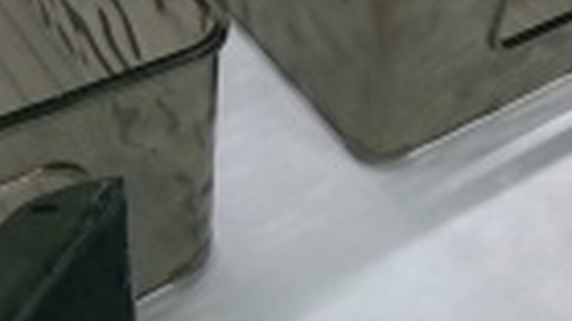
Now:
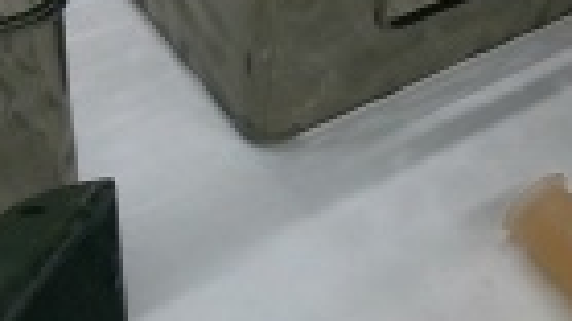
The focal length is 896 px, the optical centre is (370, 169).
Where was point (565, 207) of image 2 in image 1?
out of view
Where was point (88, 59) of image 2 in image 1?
hidden
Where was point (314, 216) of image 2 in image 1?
[429, 234]
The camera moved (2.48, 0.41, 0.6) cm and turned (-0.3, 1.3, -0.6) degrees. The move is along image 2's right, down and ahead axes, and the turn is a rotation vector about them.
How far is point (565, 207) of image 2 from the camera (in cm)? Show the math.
In image 1: out of view, so can't triangulate
Estimated depth ≈ 23.1 cm
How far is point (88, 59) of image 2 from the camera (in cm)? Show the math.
In image 1: hidden, so can't triangulate
Estimated depth ≈ 26.1 cm
